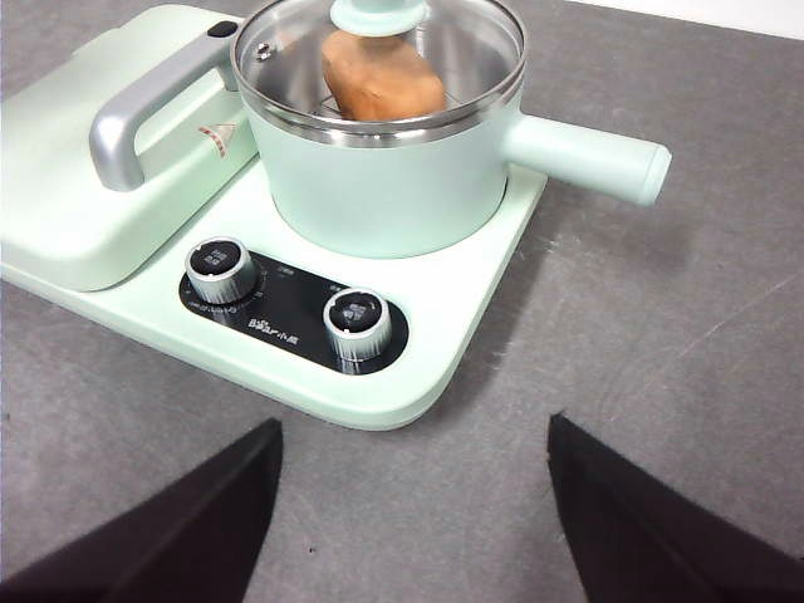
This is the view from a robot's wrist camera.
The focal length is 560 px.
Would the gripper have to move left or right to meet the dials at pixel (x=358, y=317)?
left

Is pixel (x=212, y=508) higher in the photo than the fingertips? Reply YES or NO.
NO

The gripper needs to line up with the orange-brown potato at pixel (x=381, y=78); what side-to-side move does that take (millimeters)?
left by 17 mm

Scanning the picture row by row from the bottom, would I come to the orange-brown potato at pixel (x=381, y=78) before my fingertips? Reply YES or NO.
NO

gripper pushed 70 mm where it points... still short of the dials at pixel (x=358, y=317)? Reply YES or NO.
YES

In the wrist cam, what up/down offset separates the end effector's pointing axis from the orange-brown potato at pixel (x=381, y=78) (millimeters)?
up by 73 mm

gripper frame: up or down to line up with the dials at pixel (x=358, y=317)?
down

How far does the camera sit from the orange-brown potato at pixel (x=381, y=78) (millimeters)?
around 306 mm

